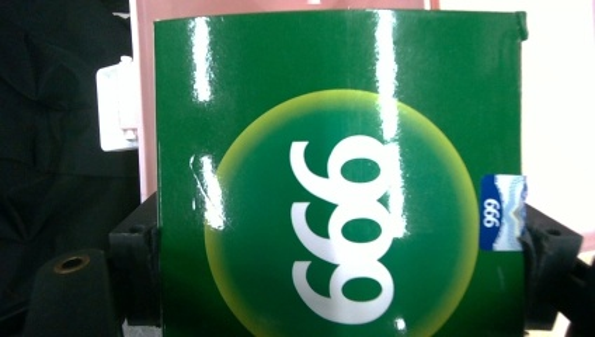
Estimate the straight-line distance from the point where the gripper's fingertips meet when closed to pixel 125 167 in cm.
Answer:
21.4

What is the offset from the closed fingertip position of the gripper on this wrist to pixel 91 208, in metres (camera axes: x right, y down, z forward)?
(-0.188, 0.029, 0.153)

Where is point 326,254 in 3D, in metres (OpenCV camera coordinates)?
(0.006, 0.018, 0.065)

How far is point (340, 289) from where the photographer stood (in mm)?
65

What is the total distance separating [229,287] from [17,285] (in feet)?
1.031

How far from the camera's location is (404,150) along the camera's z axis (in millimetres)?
63

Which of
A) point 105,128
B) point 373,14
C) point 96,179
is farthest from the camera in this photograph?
point 96,179

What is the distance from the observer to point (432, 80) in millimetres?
62

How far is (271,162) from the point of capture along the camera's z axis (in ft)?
0.209

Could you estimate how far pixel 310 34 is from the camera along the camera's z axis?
6.1cm

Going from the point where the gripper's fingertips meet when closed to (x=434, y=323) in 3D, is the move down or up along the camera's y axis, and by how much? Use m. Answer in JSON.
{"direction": "down", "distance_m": 0.027}

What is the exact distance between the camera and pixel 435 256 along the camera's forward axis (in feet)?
0.213

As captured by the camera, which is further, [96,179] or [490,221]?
[96,179]

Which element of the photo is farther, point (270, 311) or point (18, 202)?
point (18, 202)

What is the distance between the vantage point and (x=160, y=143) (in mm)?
66

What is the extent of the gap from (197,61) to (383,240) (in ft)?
0.179

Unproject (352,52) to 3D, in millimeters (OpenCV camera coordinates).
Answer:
(11, -23, 61)

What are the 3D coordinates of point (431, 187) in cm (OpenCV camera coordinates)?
(2.8, 0.4, 6.4)

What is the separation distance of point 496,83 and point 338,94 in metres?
0.033

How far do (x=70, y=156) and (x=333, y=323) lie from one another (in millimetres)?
280

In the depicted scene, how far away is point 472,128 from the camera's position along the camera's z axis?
2.49 inches

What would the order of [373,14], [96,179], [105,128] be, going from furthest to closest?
[96,179] → [105,128] → [373,14]

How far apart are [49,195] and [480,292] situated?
12.74 inches

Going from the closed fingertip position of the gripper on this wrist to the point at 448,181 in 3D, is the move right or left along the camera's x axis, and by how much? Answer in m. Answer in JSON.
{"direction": "right", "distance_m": 0.023}

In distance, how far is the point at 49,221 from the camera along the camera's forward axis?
0.267 meters
